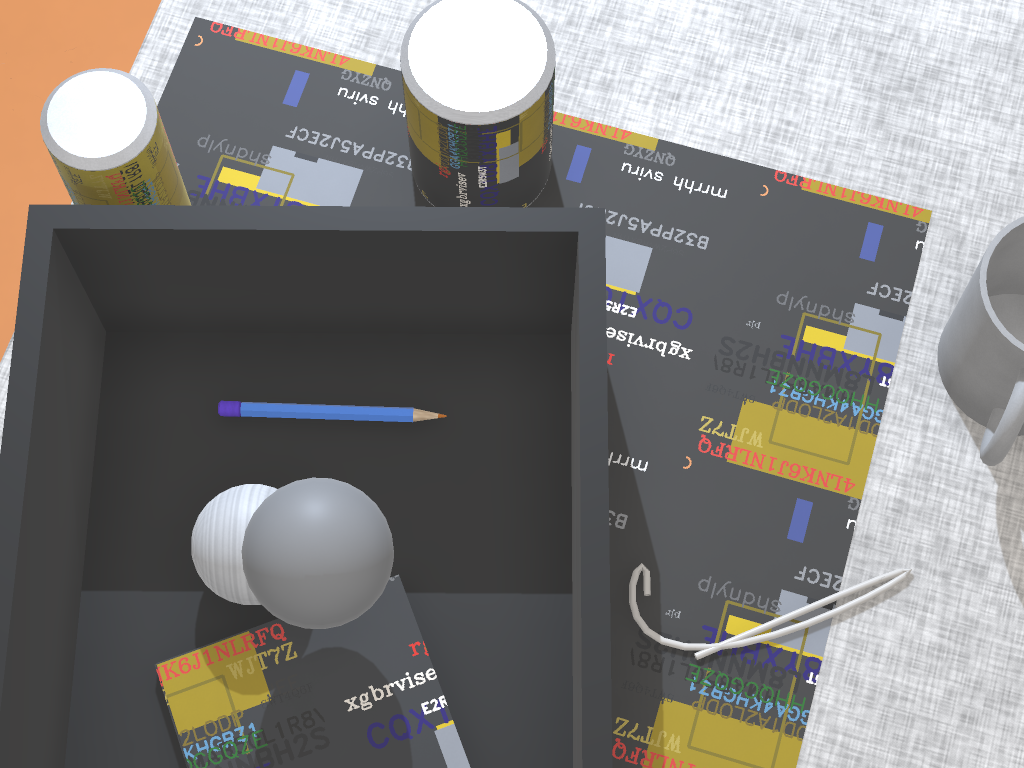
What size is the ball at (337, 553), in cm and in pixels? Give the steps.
Physical span ~ 6.5 cm
Opposite edges: (242, 553), (393, 553)
Apparent span = 393 - 242 = 151 px
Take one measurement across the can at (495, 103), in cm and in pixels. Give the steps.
Physical span ~ 7.1 cm
Opposite edges: (405, 103), (553, 103)
Apparent span = 553 - 405 = 148 px
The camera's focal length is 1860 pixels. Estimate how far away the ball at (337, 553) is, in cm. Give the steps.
Distance from the camera = focal length * physical span / apparent span = 1860 * 6.5 / 151 = 80.1 cm
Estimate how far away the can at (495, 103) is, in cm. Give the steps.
Distance from the camera = focal length * physical span / apparent span = 1860 * 7.1 / 148 = 89.2 cm
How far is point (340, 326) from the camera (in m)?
0.935
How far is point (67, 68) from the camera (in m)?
1.770
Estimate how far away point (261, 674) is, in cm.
86.8
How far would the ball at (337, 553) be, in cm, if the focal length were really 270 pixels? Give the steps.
Distance from the camera = focal length * physical span / apparent span = 270 * 6.5 / 151 = 11.6 cm
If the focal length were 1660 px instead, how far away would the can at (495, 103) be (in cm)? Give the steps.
Distance from the camera = focal length * physical span / apparent span = 1660 * 7.1 / 148 = 79.6 cm
